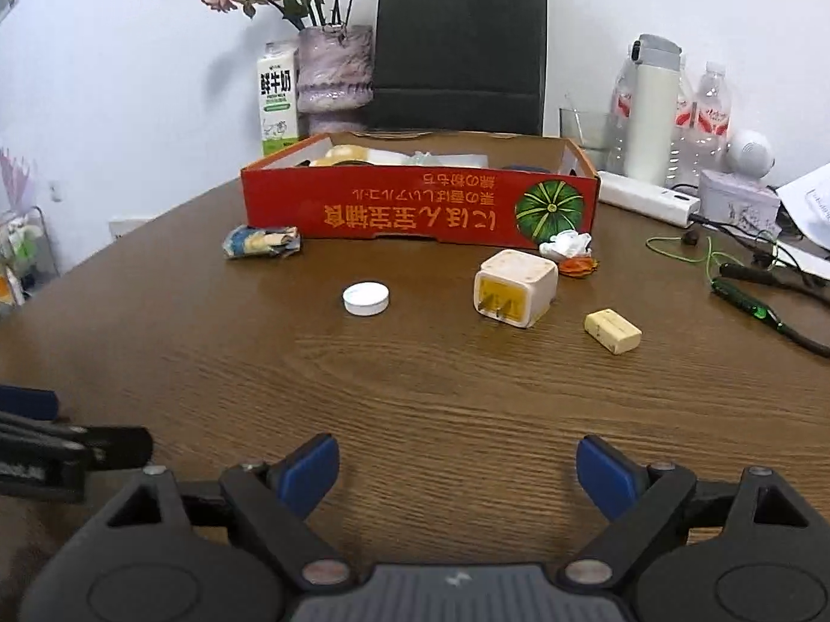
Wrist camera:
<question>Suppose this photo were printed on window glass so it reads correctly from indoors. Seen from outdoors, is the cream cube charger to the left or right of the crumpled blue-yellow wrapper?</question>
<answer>left</answer>
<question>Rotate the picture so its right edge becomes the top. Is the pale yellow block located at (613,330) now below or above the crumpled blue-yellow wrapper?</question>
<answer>above</answer>
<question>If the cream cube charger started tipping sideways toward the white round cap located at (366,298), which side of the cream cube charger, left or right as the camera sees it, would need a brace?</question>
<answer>left</answer>
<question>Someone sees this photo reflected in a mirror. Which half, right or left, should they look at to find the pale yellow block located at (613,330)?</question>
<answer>left</answer>
